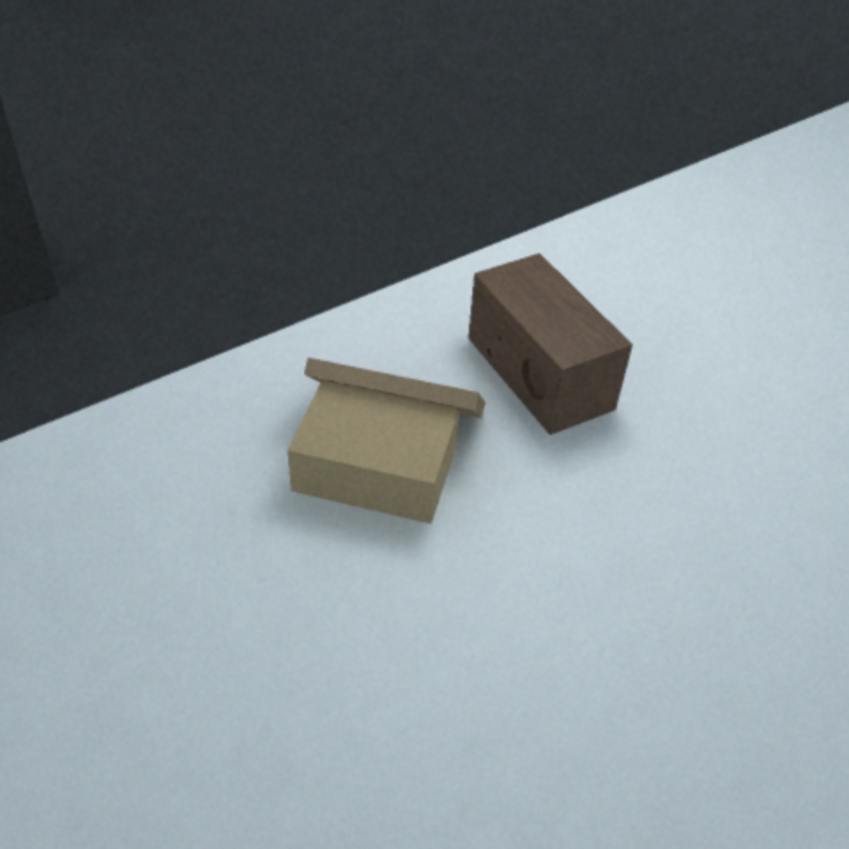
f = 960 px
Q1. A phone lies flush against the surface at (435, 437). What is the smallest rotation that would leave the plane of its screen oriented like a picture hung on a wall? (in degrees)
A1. 90 degrees

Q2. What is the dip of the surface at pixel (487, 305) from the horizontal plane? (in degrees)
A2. 89 degrees

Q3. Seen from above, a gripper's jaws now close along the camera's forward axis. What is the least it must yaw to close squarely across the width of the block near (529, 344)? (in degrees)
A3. 62 degrees

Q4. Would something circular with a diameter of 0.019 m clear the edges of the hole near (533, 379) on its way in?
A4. yes

